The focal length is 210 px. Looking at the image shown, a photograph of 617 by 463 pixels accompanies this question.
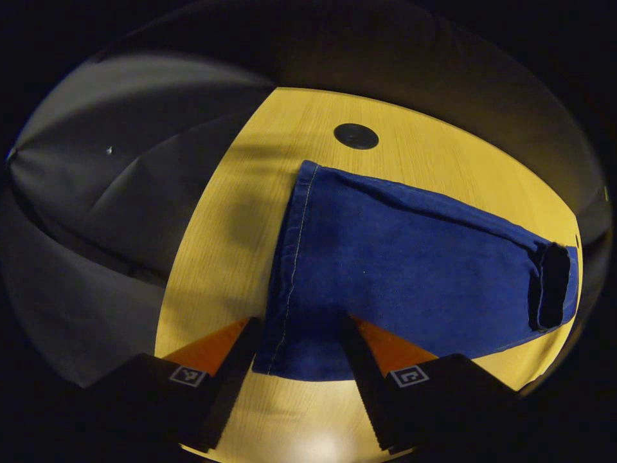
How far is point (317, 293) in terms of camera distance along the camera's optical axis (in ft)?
0.474

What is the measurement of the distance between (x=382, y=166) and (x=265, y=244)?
0.157 metres

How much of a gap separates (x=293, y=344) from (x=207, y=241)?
0.384 feet

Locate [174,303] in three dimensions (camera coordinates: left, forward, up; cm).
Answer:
(11.4, 13.6, -7.0)

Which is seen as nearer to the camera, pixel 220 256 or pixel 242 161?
pixel 220 256

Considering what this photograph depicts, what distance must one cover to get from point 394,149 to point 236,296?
0.249 metres

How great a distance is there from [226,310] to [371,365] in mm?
114

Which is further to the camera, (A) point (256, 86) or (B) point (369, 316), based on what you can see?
(A) point (256, 86)

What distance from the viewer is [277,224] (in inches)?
6.67

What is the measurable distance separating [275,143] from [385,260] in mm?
179

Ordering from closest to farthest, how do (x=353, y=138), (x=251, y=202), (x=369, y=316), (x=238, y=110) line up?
(x=369, y=316)
(x=251, y=202)
(x=353, y=138)
(x=238, y=110)

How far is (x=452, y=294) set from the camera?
0.477 ft

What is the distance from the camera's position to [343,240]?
0.162m

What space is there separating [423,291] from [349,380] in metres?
0.103

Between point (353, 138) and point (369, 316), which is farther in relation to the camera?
point (353, 138)

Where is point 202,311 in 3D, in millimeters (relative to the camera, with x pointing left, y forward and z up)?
(85, 137, -73)

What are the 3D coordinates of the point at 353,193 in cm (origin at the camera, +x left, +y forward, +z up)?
(-4.1, 17.9, 3.9)

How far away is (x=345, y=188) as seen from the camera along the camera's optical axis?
180 mm

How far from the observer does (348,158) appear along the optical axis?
8.14 inches

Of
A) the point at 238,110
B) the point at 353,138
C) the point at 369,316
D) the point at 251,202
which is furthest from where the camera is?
the point at 238,110

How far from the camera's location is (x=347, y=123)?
0.228 metres

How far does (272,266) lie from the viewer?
6.07 inches

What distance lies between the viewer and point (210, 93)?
22.7 centimetres
